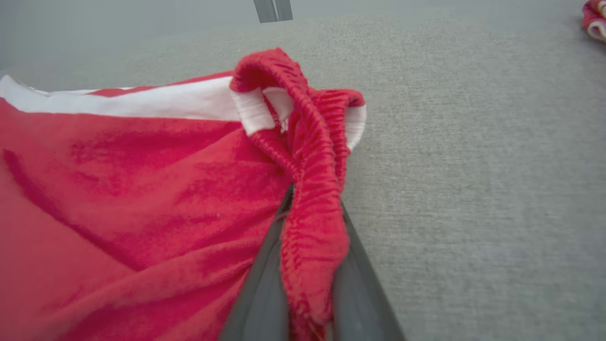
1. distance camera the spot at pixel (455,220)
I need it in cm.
9.4 centimeters
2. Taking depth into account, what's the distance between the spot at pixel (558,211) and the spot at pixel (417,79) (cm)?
9.7 centimeters
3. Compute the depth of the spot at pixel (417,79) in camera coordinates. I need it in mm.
145 millimeters
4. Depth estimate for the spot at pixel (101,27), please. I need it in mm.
566 millimeters
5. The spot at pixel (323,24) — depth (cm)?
21.8 centimeters
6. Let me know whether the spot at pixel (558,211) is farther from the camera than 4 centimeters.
Yes
